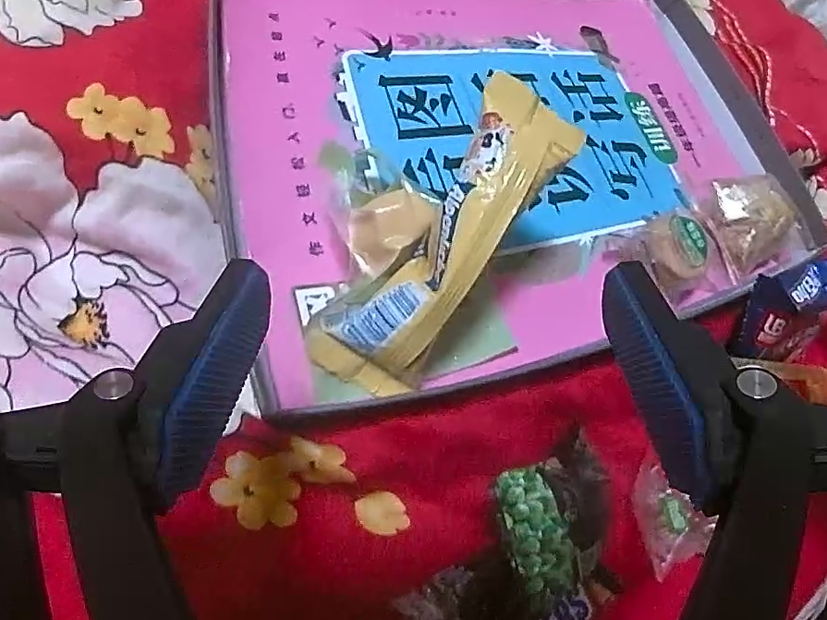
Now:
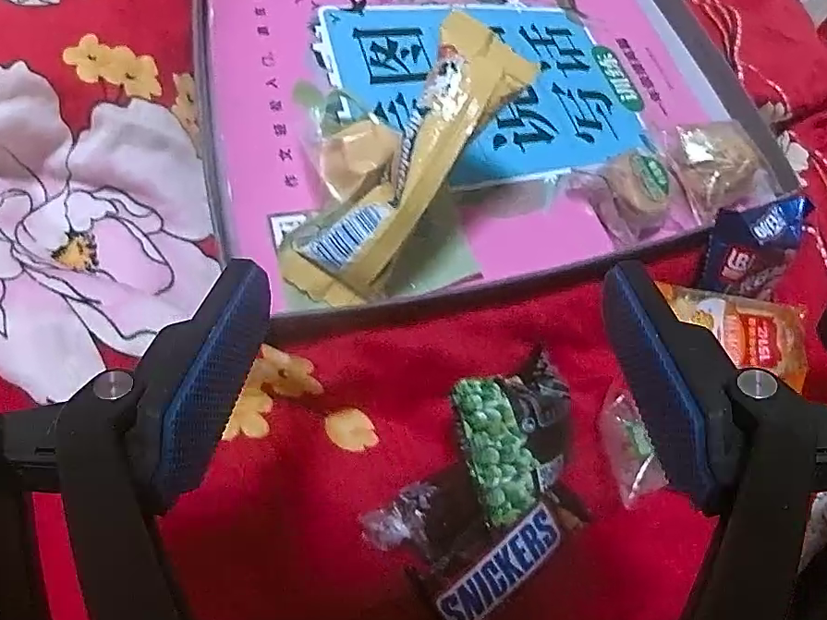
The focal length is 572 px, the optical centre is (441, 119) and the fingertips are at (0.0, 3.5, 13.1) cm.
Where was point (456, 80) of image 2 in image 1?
[501, 154]
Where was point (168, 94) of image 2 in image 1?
[182, 151]
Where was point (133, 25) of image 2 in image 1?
[142, 72]
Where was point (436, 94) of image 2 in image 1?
[480, 169]
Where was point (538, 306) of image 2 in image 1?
[576, 382]
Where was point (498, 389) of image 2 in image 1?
[541, 480]
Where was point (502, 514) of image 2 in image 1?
[540, 600]
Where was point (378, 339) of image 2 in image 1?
[412, 424]
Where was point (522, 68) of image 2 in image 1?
[568, 136]
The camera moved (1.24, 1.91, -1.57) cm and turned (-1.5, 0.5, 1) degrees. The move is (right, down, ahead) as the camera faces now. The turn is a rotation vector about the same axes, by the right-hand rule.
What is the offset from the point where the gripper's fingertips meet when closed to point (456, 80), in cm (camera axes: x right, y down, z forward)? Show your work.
Match in image 1: (501, 154)
Lens distortion: small
Corrected for the turn = (501, 154) rotated by (1.5, -0.5, -1) degrees = (496, 138)
Disparity in y = 138 − 80 = 58 px
Pixels from centre = 138 − 119 = 19 px
Depth = (focal length × move down − pixels from centre × move ahead) ÷ disparity = (572 × 1.91 − 19 × (-1.57)) ÷ 58 = (1092.52 − (-29.83)) ÷ 58 = 1122.35 ÷ 58 = 19.4 cm
Right of the camera = (x − centre x) × depth ÷ focal length = (456 − 441) × 19.4 ÷ 572 = 0.5 cm
Down from the camera = (y − centre y) × depth ÷ focal length = (80 − 119) × 19.4 ÷ 572 = -1.3 cm
From the fingertips = (right, down, depth) − fingertips = (0.5, -1.3, 19.4) − (0.0, 3.5, 13.1) = (0.5, -4.8, 6.3) cm
Would closing now pinch that exact spot? no
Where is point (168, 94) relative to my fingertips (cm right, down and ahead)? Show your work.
Match in image 1: (182, 151)
Lens distortion: too large to triangulate
Depth by eye ≈ 21.8 cm
Right of the camera ≈ -11.3 cm
Down from the camera ≈ -1.0 cm
From the fingertips = (right, down, depth) − fingertips = (-11.3, -1.0, 21.8) − (0.0, 3.5, 13.1) = (-11.3, -4.5, 8.7) cm
Would closing now pinch that exact spot? no
